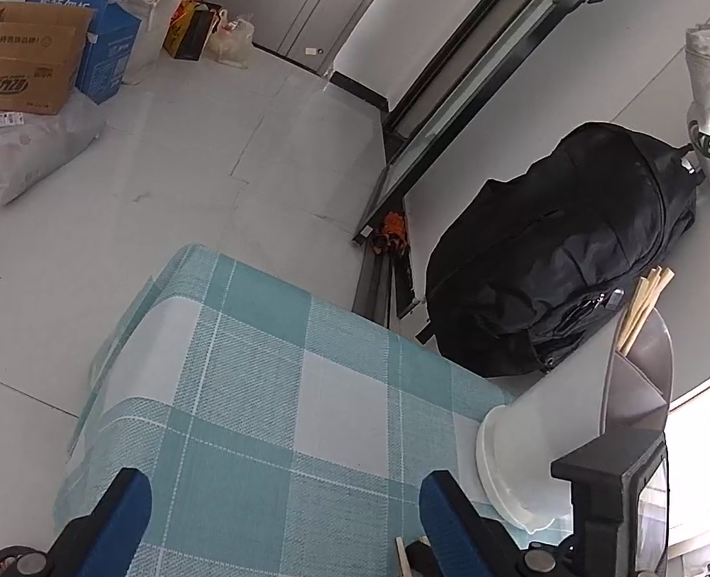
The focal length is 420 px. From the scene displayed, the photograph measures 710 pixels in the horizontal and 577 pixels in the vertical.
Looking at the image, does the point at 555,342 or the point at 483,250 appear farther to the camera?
the point at 483,250

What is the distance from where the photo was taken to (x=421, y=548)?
21.8cm

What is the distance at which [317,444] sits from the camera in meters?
0.235

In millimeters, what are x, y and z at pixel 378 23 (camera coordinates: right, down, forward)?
(190, -1450, 1982)

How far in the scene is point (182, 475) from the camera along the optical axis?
0.175 meters

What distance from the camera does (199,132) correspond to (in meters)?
1.157

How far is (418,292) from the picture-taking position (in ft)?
3.450

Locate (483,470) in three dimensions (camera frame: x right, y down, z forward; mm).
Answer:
(104, 134, 296)

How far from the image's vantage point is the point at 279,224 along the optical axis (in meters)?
1.068

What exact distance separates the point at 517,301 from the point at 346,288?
1.839 ft

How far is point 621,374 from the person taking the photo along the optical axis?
0.837 ft

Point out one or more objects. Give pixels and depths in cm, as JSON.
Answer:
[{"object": "black backpack", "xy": [559, 259], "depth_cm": 48.5}]

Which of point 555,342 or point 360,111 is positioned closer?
point 555,342

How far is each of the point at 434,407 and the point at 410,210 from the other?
43.17 inches

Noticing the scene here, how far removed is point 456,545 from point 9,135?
0.945 meters

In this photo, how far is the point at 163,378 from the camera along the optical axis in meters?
0.201

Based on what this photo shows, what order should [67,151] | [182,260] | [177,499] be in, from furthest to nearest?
[67,151], [182,260], [177,499]

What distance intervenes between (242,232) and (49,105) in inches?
21.65
